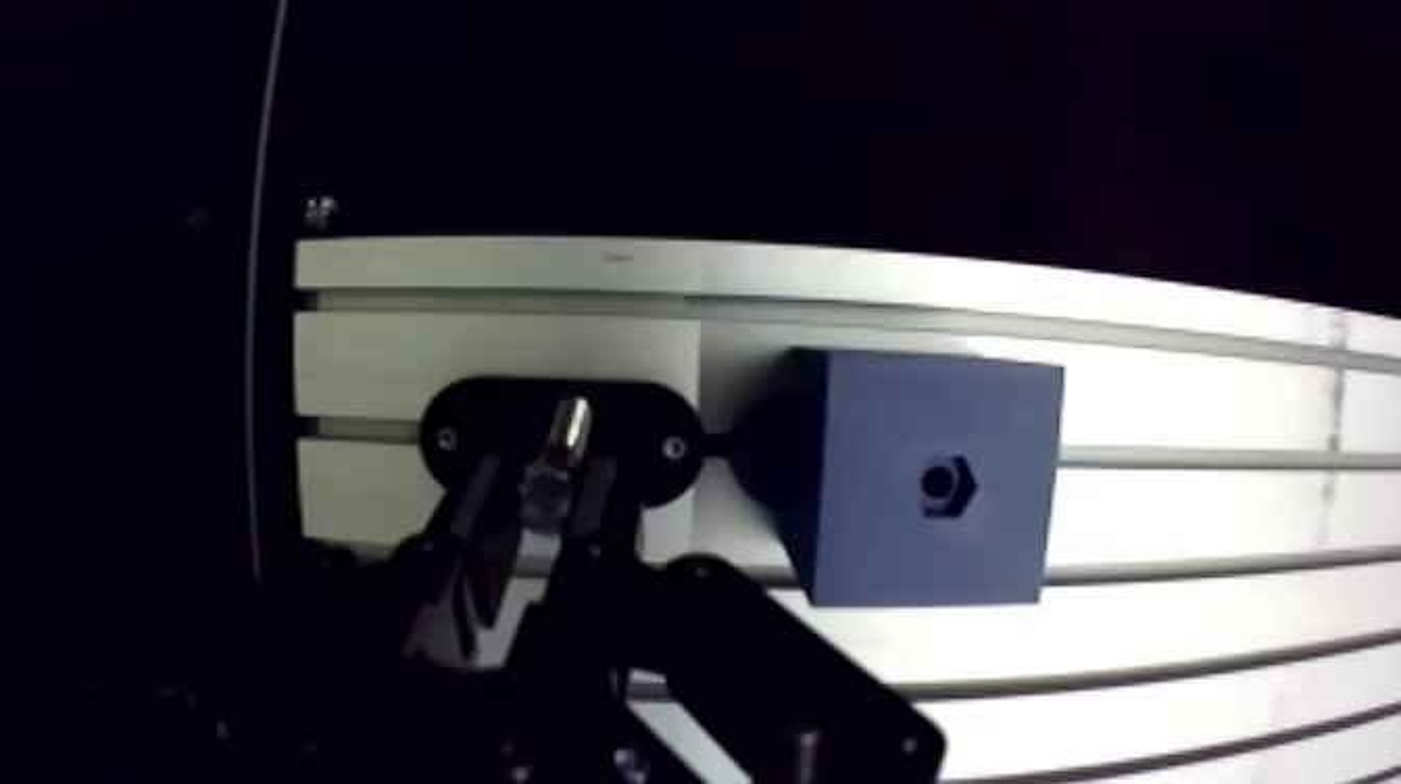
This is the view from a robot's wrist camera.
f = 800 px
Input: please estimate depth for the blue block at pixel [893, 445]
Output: The camera is 0.222 meters from the blue block at pixel [893, 445].
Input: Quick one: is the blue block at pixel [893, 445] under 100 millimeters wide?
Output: Yes
